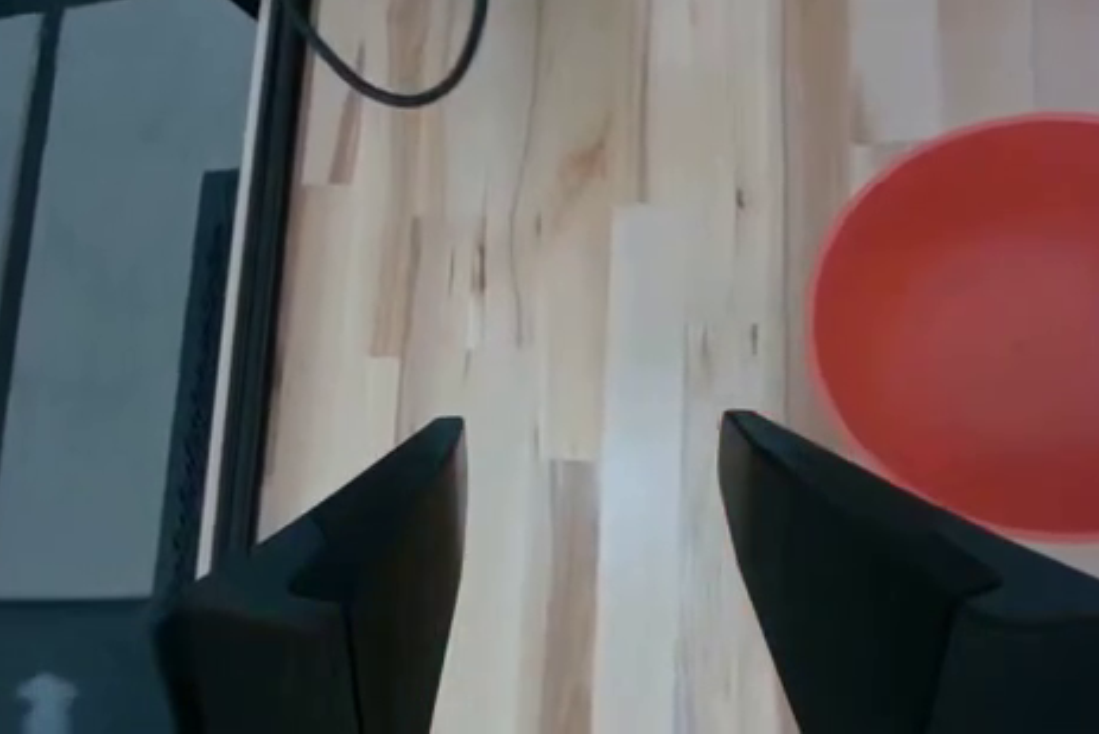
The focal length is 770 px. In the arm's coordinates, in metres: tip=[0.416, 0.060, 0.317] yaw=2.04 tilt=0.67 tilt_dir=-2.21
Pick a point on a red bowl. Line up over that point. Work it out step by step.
Red bowl: pixel (1040, 293)
Where the gripper would land: (742, 486)
Offset right in the picture ≈ 0.132 m
Offset up in the picture ≈ 0.078 m
Picture right, in the arm's axes = (cos(yaw), sin(yaw)) = (cos(2.04), sin(2.04)) = (-0.452, 0.892)
Picture up, in the arm's axes = (-sin(yaw), cos(yaw)) = (-0.892, -0.452)
Move = offset right * picture right + offset up * picture up = 0.132 * (-0.452, 0.892) + 0.078 * (-0.892, -0.452) = (-0.129, 0.082) m
Target = tip + move = (0.416, 0.060) + (-0.129, 0.082) = (0.287, 0.142) m
Length of the move = sqrt((-0.129)^2 + 0.082^2) = 0.153 m
Lined up before moving (within 0.02 m)? 0.153 >= 0.02, so no
